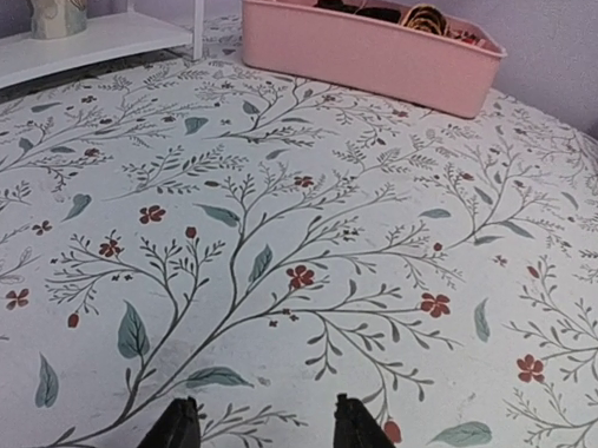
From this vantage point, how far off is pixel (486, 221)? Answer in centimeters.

27.0 cm

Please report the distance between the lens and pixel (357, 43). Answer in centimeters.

39.2 cm

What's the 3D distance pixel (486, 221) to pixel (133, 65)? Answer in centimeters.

41.2 cm

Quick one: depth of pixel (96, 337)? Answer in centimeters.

15.9 cm

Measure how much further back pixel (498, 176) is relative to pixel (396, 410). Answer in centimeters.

17.1 cm

